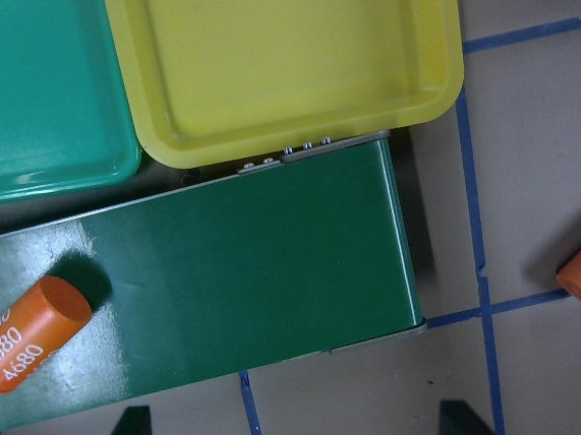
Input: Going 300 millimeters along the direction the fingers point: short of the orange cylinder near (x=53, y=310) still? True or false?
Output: False.
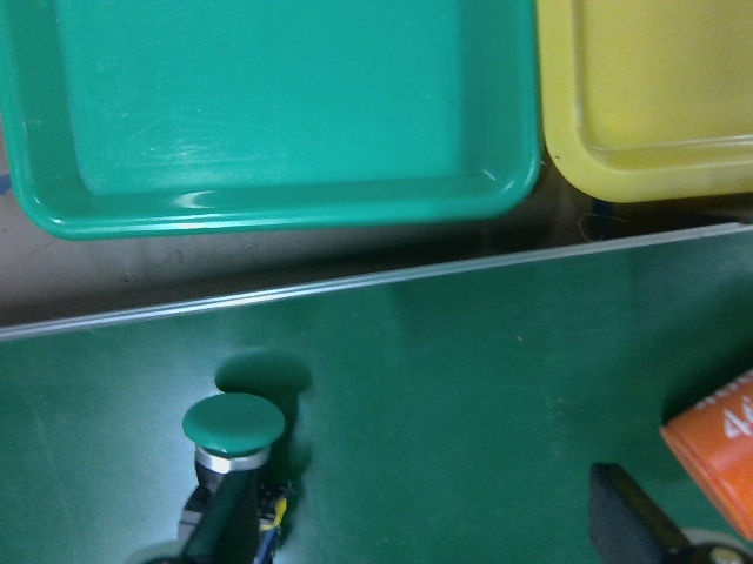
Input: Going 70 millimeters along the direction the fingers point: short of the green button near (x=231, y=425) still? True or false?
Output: False.
